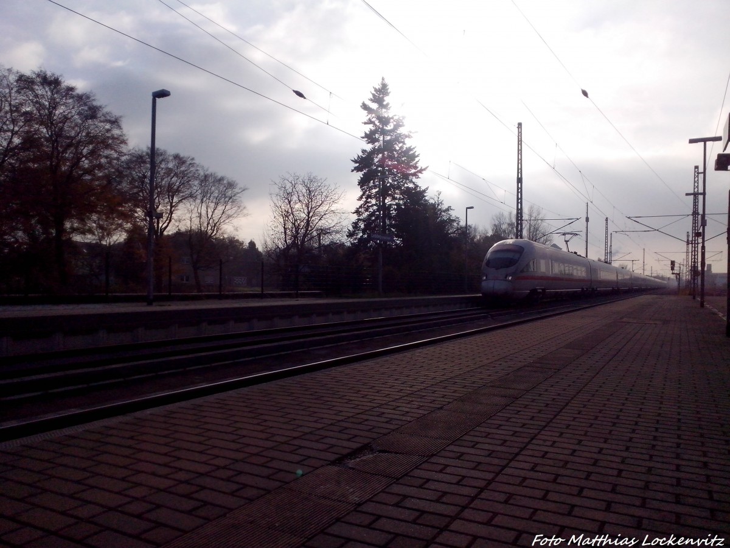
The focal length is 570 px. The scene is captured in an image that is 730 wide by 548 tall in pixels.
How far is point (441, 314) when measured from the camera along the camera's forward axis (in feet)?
79.8

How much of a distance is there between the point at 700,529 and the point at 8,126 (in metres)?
31.8

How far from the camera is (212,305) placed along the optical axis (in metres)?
20.8

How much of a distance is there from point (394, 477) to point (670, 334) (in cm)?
1388

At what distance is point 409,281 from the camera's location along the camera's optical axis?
43031 mm

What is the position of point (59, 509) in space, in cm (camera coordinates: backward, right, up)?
(-344, -183, -141)

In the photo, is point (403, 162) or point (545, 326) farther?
point (403, 162)

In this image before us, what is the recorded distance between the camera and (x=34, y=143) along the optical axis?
27.9 meters

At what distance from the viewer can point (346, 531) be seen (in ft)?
10.5

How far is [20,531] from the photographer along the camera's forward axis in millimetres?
3145

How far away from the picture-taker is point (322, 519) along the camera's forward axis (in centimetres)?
336

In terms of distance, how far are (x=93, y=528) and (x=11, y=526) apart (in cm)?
46

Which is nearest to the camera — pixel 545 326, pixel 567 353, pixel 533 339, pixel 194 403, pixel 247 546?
pixel 247 546

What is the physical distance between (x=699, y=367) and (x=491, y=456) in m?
6.70

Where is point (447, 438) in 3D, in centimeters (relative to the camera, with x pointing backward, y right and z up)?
(-507, 73, -146)

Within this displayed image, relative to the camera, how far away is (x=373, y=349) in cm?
1204

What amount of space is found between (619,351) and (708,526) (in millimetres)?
8819

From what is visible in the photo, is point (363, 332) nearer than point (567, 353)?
No

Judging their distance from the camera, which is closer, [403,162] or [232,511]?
[232,511]

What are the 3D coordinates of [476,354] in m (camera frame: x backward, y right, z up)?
(-10.90, 2.12, -1.53)

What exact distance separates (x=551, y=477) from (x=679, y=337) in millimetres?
12563

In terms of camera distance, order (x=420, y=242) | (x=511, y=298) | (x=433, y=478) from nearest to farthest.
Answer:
(x=433, y=478), (x=511, y=298), (x=420, y=242)

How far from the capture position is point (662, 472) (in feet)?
14.0
